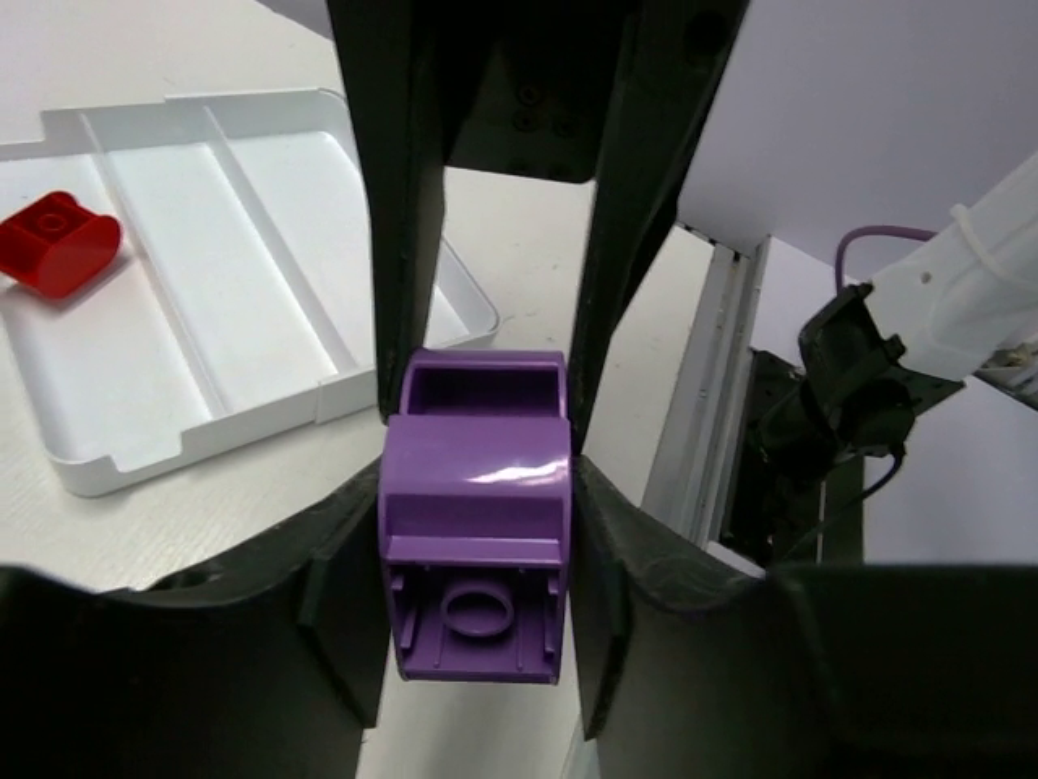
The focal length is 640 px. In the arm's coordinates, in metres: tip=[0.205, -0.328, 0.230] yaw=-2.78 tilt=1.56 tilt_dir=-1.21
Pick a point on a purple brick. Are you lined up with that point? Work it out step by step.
Purple brick: at (474, 486)
Going straight down, the gripper lands at: (483, 467)
Gap right in the picture ≈ -0.009 m
Gap up in the picture ≈ -0.021 m
Picture right, in the arm's axes = (cos(yaw), sin(yaw)) = (cos(-2.78), sin(-2.78)) = (-0.935, -0.354)
Picture up, in the arm's axes = (-sin(yaw), cos(yaw)) = (0.354, -0.935)
Move = gap right × picture right + gap up × picture up = -0.009 × (-0.935, -0.354) + (-0.021) × (0.354, -0.935) = (0.001, 0.023) m
Goal = tip + move = (0.205, -0.328) + (0.001, 0.023) = (0.206, -0.305) m
Distance to move = √(0.001² + 0.023²) = 0.023 m
Lined up (within 0.02 m)? 0.023 ≥ 0.02, so no
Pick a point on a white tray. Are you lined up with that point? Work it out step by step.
White tray: at (224, 336)
Going straight down, the gripper lands at: (483, 467)
Gap right in the picture ≈ -0.114 m
Gap up in the picture ≈ 0.196 m
Picture right, in the arm's axes = (cos(yaw), sin(yaw)) = (cos(-2.78), sin(-2.78)) = (-0.935, -0.354)
Picture up, in the arm's axes = (-sin(yaw), cos(yaw)) = (0.354, -0.935)
Move = gap right × picture right + gap up × picture up = -0.114 × (-0.935, -0.354) + 0.196 × (0.354, -0.935) = (0.176, -0.143) m
Goal = tip + move = (0.205, -0.328) + (0.176, -0.143) = (0.381, -0.471) m
Distance to move = √(0.176² + (-0.143)²) = 0.227 m
Lined up (within 0.02 m)? 0.227 ≥ 0.02, so no
